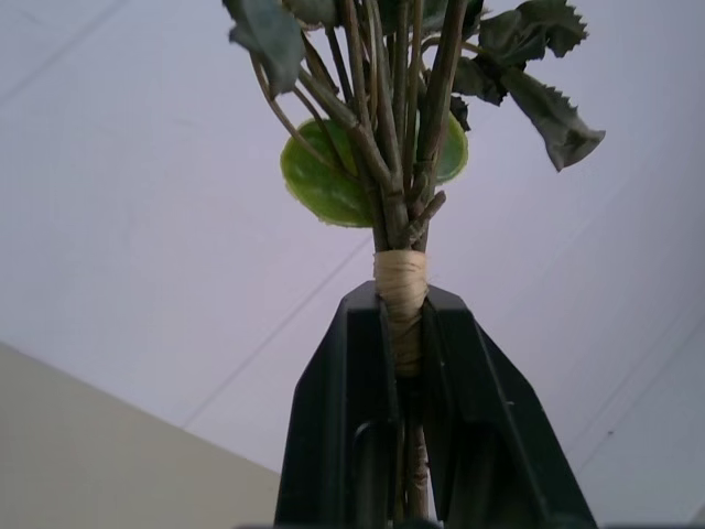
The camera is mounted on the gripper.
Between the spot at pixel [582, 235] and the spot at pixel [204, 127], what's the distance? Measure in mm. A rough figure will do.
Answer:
719 mm
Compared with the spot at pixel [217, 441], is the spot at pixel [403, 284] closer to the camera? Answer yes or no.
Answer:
yes
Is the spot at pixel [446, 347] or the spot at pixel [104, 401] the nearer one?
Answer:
the spot at pixel [446, 347]
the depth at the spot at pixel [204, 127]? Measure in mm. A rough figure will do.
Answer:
464 mm
